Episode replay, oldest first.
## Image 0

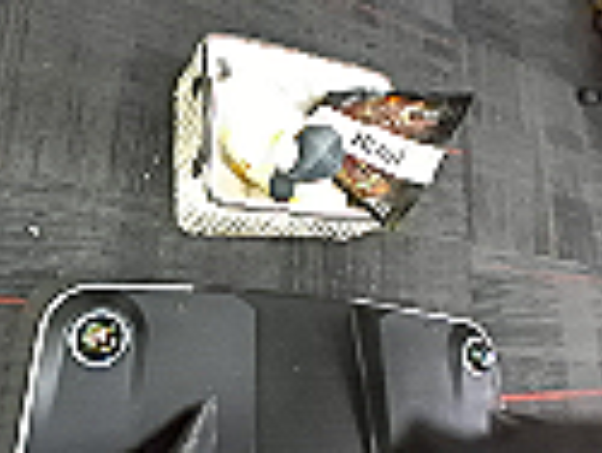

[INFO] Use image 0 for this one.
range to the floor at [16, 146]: 25.5 in
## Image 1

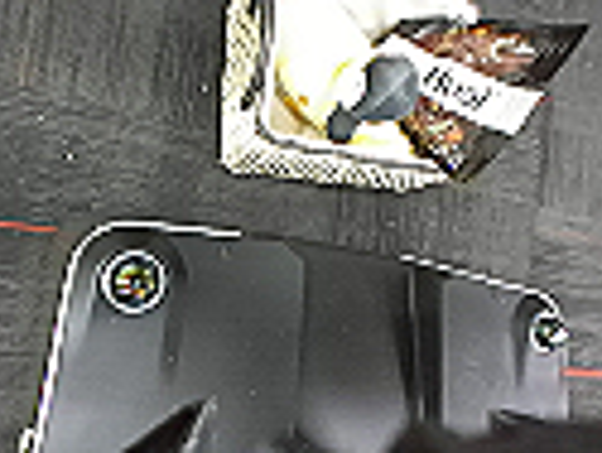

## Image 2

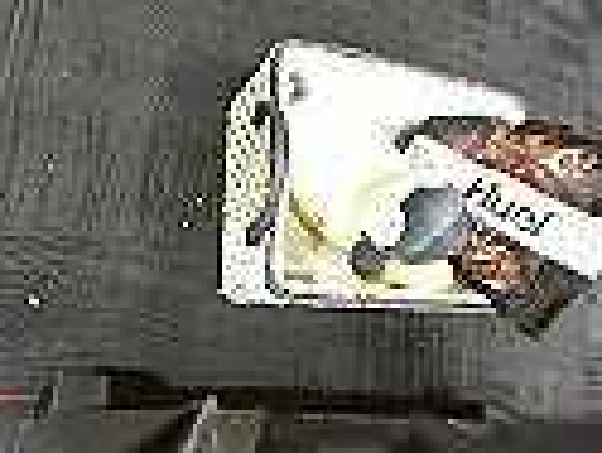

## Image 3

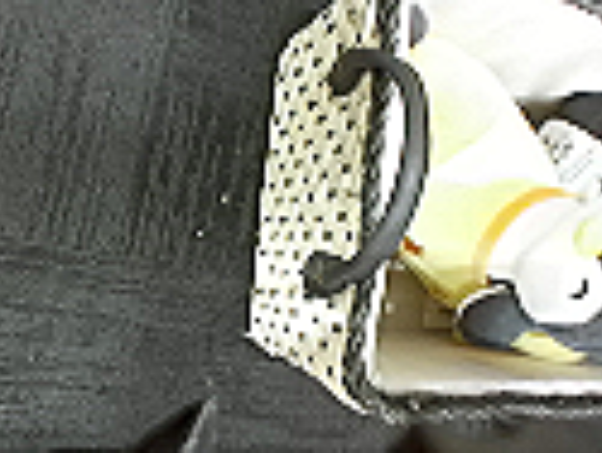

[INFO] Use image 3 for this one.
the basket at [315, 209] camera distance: 12.1 in
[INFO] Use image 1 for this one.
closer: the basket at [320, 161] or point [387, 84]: Point [387, 84]
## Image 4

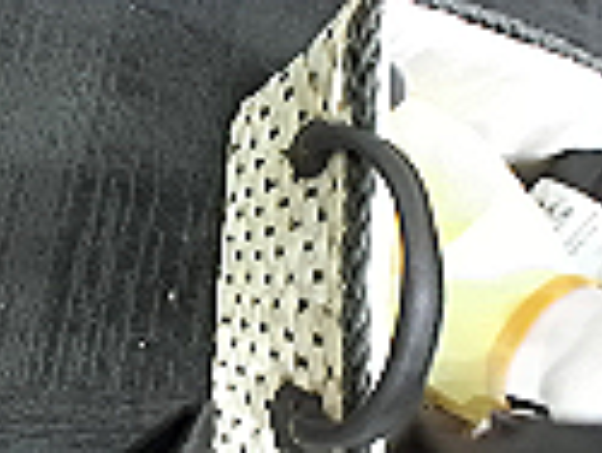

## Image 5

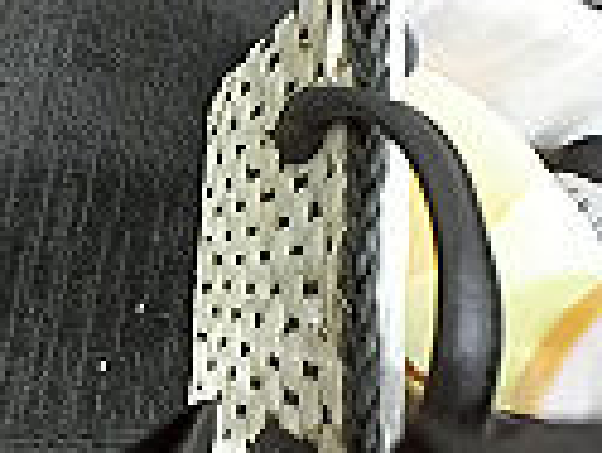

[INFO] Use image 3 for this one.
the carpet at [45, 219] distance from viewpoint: 12.6 in
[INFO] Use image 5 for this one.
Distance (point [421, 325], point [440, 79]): 5.4 in
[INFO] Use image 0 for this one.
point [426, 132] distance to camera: 28.8 in
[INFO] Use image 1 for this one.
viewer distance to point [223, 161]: 27.1 in
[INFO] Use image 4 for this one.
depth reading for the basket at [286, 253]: 9.4 in
